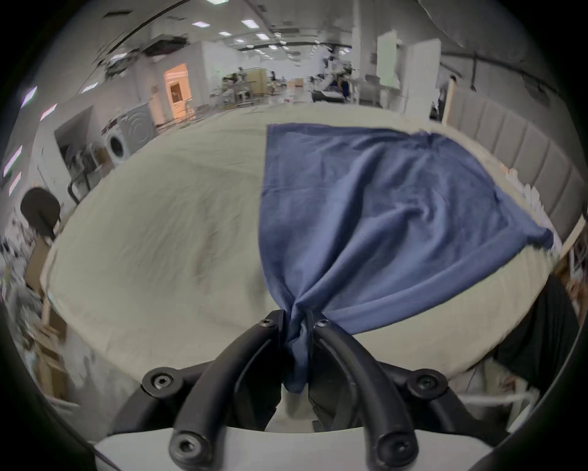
Q: Can you tell me whether the spot at <353, 179> or the spot at <270, 136> is closer to the camera?
A: The spot at <353, 179> is nearer.
Q: If you measured from the camera, would the spot at <251, 98> or the spot at <285, 220> be closer?
A: I'd say the spot at <285, 220>.
Q: At what distance from the camera does the spot at <281, 85> appear in centimeters?
A: About 493.7 cm.
Q: Depth reading at the spot at <260, 130> in centimeters?
A: The depth is 39.0 cm.
Q: How far do you reckon the spot at <353, 179> is from the spot at <144, 236> in centimeters?
A: Close to 27.1 cm.
Q: Estimate the camera's range to the spot at <144, 236>. Give it in centimeters.
A: Around 16.7 cm.
